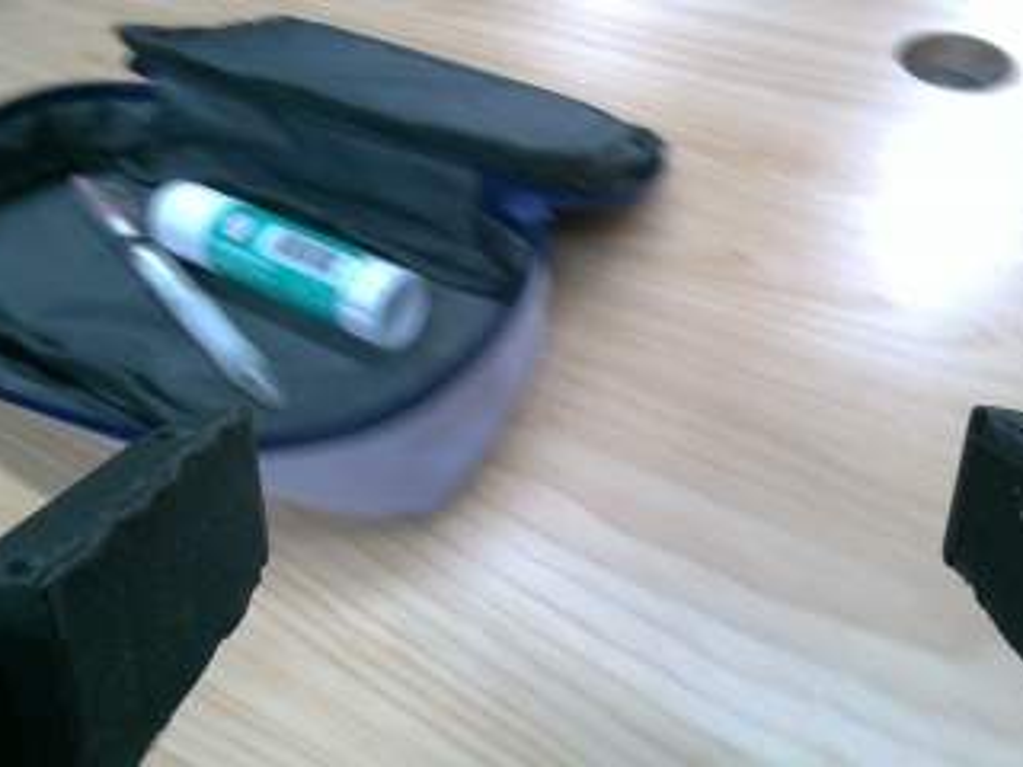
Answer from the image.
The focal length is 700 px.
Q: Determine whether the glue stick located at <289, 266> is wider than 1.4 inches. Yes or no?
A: No.
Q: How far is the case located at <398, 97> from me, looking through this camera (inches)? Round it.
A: About 9 inches.
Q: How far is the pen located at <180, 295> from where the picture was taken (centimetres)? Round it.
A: About 23 centimetres.
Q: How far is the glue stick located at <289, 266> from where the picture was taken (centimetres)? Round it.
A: About 21 centimetres.
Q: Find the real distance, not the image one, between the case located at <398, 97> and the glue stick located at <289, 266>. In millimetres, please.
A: About 74 millimetres.
